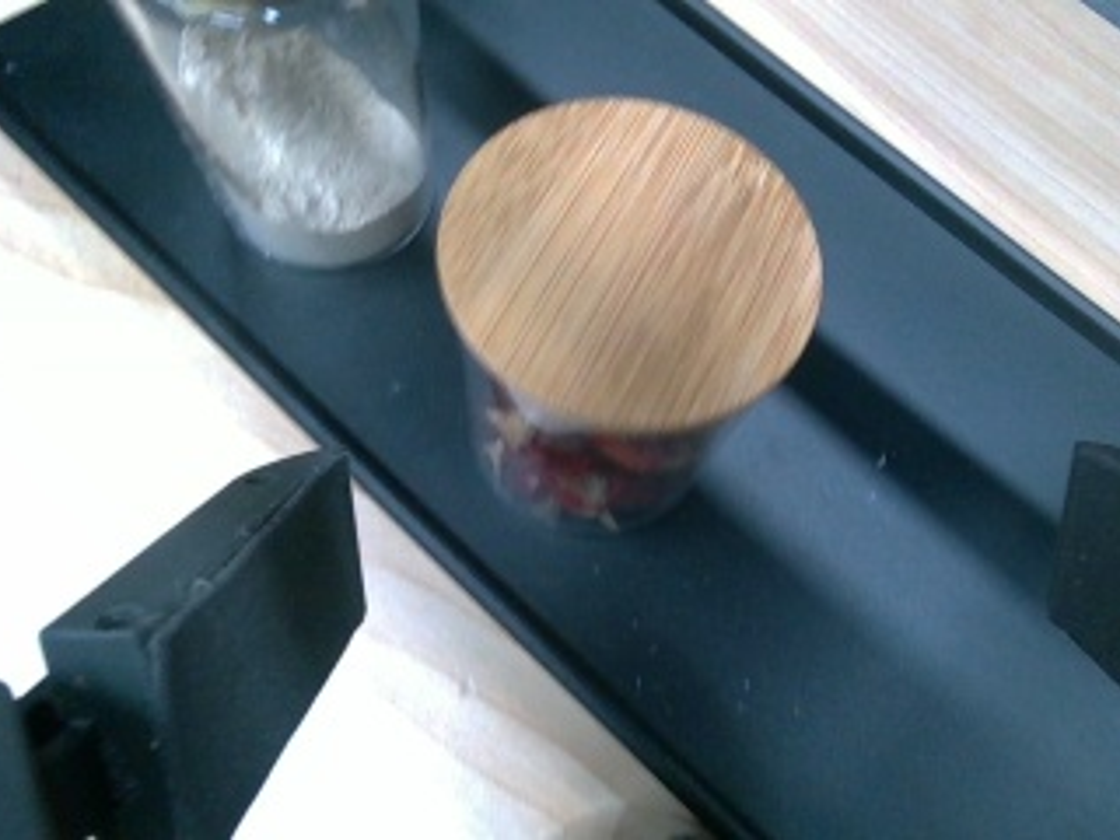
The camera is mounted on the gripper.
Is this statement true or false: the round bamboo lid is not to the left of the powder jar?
true

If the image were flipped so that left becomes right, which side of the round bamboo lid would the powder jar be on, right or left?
right

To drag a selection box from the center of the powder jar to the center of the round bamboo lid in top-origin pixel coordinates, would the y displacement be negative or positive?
positive

